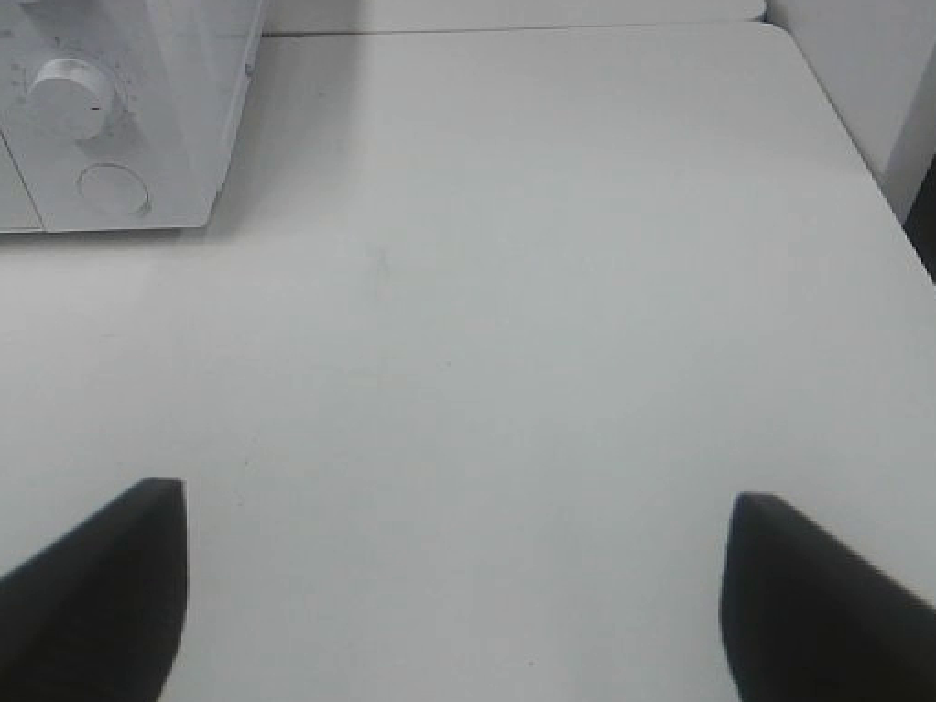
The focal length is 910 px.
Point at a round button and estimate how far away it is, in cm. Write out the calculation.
Position in the image: (108, 187)
Edge pixels: (79, 189), (145, 189)
Apparent size = 145 - 79 = 66 px
Physical size ≈ 3.5 cm
Distance from the camera = focal length * physical size / apparent size = 910 * 3.5 / 66 = 48.3 cm
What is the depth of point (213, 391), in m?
0.457
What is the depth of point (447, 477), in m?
0.418
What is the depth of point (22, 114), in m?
0.467
